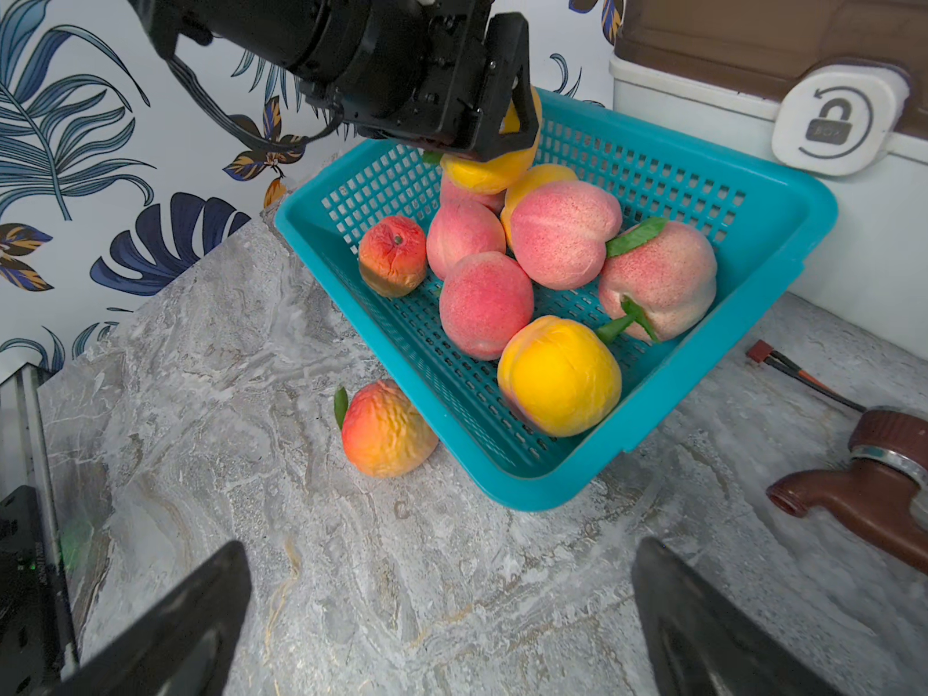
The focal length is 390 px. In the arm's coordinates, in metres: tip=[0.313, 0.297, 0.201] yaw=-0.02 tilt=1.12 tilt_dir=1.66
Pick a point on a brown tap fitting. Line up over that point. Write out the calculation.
Brown tap fitting: at (901, 448)
Going straight down, the gripper lands at: (514, 618)
Gap right in the image ~ 0.219 m
Gap up in the image ~ 0.068 m
Image right, in the arm's axes = (cos(yaw), sin(yaw)) = (cos(-0.02), sin(-0.02)) = (1.000, -0.020)
Image up, in the arm's axes = (-sin(yaw), cos(yaw)) = (0.020, 1.000)
Move = gap right * image right + gap up * image up = 0.219 * (1.000, -0.020) + 0.068 * (0.020, 1.000) = (0.220, 0.064) m
Target = tip + move = (0.313, 0.297) + (0.220, 0.064) = (0.533, 0.361) m
Length of the move = sqrt(0.220**2 + 0.064**2) = 0.229 m
Already lined up (within 0.02 m)? 0.229 >= 0.02, so no
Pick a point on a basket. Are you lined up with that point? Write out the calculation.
Basket: at (761, 209)
Going straight down, the gripper lands at: (514, 618)
Gap right in the image ~ 0.187 m
Gap up in the image ~ 0.200 m
Image right, in the arm's axes = (cos(yaw), sin(yaw)) = (cos(-0.02), sin(-0.02)) = (1.000, -0.020)
Image up, in the arm's axes = (-sin(yaw), cos(yaw)) = (0.020, 1.000)
Move = gap right * image right + gap up * image up = 0.187 * (1.000, -0.020) + 0.200 * (0.020, 1.000) = (0.191, 0.196) m
Target = tip + move = (0.313, 0.297) + (0.191, 0.196) = (0.504, 0.493) m
Length of the move = sqrt(0.191**2 + 0.196**2) = 0.274 m
Lined up (within 0.02 m)? 0.274 >= 0.02, so no
